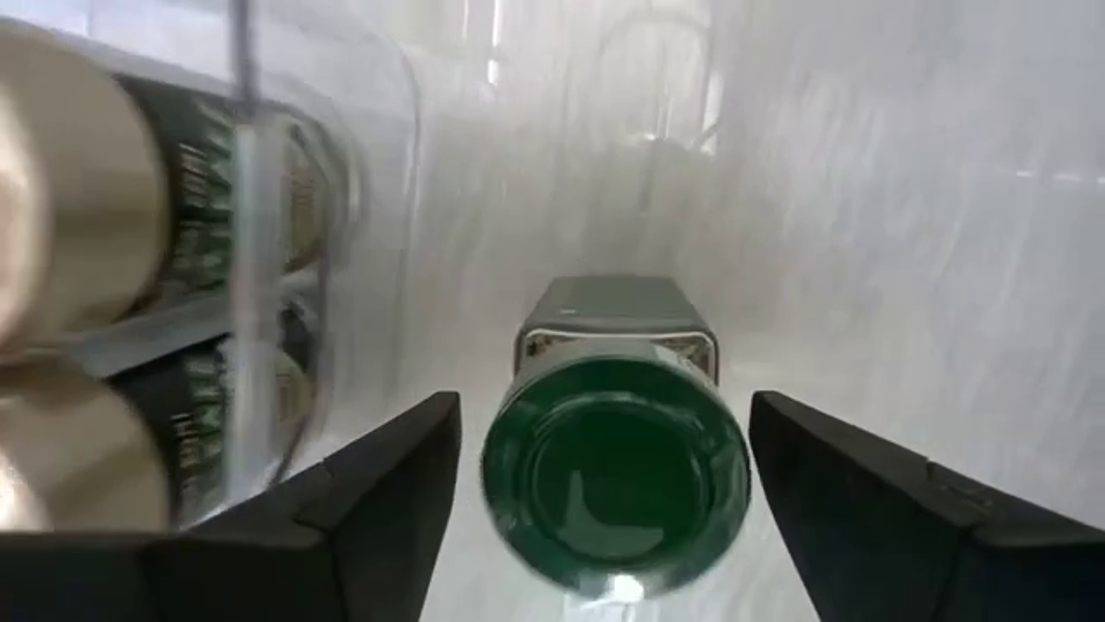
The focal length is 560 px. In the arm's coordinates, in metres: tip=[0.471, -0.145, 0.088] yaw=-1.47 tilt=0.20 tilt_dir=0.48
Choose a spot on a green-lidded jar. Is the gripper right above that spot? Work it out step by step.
Green-lidded jar: pixel (617, 470)
Where the gripper would land: (609, 414)
Offset right in the picture ≈ 0.002 m
Offset up in the picture ≈ -0.003 m
Picture right, in the arm's axes = (cos(yaw), sin(yaw)) = (cos(-1.47), sin(-1.47)) = (0.101, -0.995)
Picture up, in the arm's axes = (-sin(yaw), cos(yaw)) = (0.995, 0.101)
Move = offset right * picture right + offset up * picture up = 0.002 * (0.101, -0.995) + (-0.003) * (0.995, 0.101) = (-0.003, -0.002) m
Goal = tip + move = (0.471, -0.145) + (-0.003, -0.002) = (0.468, -0.147) m
Distance to move = sqrt((-0.003)^2 + (-0.002)^2) = 0.004 m
Lined up (within 0.02 m)? 0.004 < 0.02, so yes
